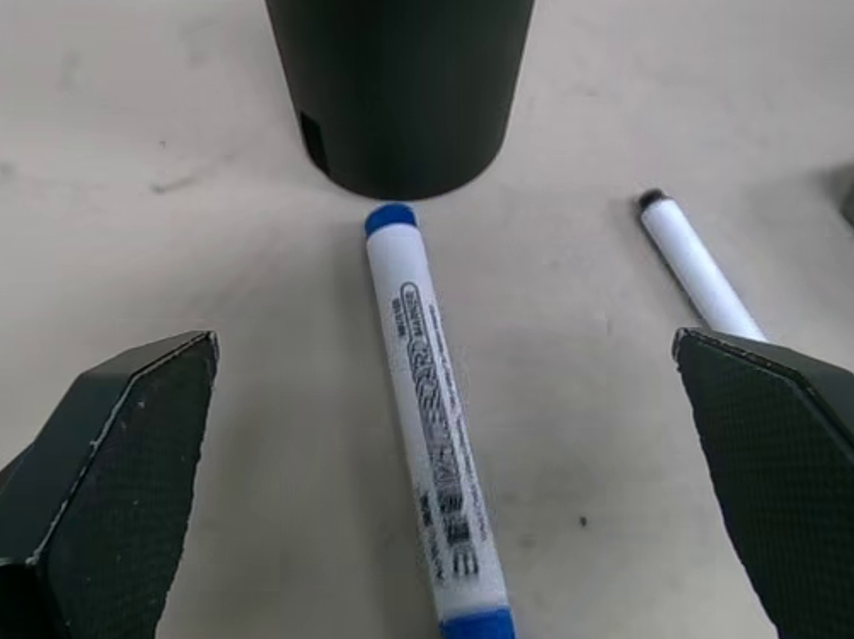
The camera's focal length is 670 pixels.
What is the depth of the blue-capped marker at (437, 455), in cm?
12.0
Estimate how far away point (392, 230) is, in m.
0.144
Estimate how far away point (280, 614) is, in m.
0.112
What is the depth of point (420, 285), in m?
0.137
